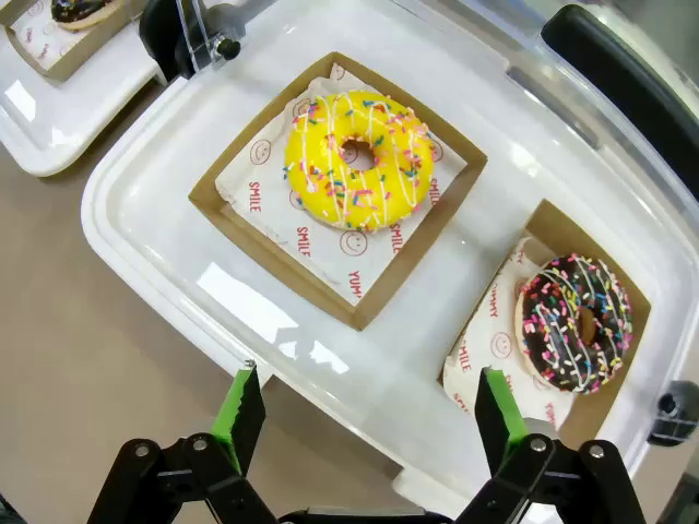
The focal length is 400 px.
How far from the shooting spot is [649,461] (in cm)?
26.1

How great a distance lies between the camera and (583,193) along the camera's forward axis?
281 mm

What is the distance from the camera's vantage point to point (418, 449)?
9.30 inches

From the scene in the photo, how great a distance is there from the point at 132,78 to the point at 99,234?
0.121 meters

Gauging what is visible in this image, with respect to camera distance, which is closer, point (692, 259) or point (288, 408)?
point (288, 408)

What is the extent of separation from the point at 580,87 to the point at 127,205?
13.98 inches

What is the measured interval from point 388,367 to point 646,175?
0.928 feet

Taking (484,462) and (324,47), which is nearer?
(484,462)

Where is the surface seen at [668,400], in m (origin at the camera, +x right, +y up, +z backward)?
(0.243, -0.099, -0.221)

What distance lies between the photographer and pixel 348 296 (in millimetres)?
250

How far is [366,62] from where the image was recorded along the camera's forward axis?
0.276 meters

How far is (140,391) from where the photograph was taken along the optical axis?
0.232 meters

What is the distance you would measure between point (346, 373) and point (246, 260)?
95mm

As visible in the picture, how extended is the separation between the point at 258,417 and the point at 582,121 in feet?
1.056

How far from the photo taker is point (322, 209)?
230 mm

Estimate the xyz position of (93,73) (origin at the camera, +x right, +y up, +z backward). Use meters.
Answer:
(-0.210, 0.161, -0.248)

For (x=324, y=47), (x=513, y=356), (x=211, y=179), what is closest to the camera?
(x=211, y=179)

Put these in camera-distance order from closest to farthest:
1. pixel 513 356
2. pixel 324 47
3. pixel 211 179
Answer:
1. pixel 211 179
2. pixel 513 356
3. pixel 324 47

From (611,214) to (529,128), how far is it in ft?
0.331

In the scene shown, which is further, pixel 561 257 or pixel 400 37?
pixel 400 37

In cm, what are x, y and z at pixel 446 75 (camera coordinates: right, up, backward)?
(7.5, 15.3, -28.1)

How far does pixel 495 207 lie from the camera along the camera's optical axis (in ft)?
0.886

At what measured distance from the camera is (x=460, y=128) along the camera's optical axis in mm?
276
